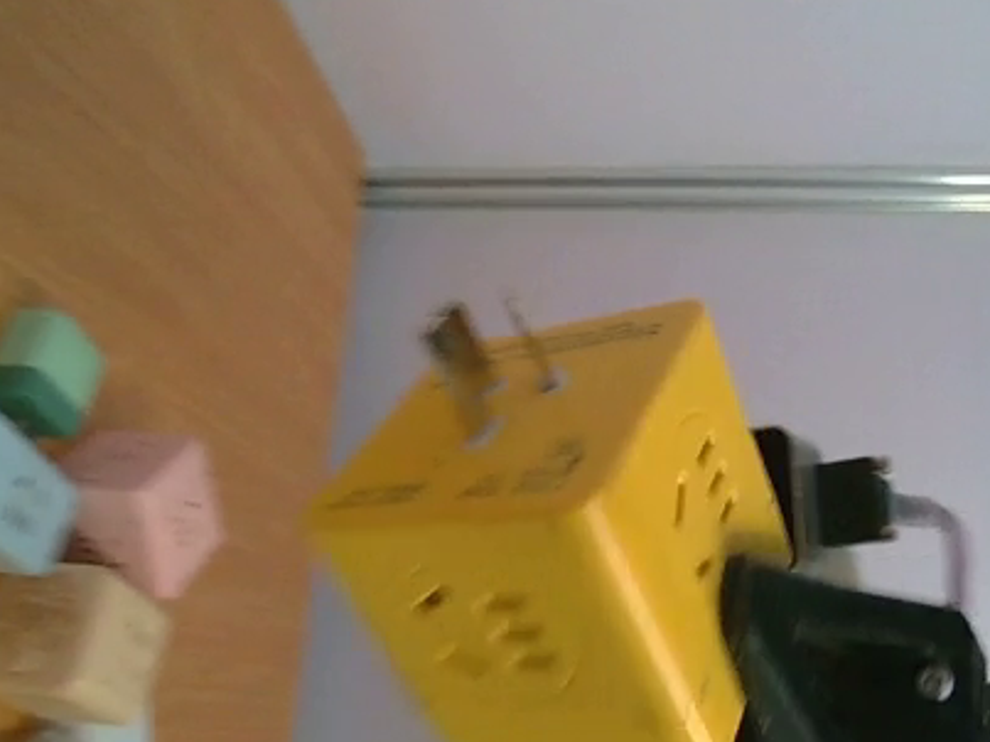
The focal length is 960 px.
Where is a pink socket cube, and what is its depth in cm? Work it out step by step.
Pixel: (151, 504)
Edges: (132, 433), (157, 598)
Apparent size = √((157 - 132)² + (598 - 433)²) = 167 px
True size ≈ 8.2 cm
Distance = focal length · true size / apparent size = 960 · 8.2 / 167 = 47.1 cm
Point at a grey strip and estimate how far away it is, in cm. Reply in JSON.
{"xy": [615, 190], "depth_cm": 87.7}
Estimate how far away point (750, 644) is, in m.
0.155
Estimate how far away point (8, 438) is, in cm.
38.0
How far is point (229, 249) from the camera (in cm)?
62.0
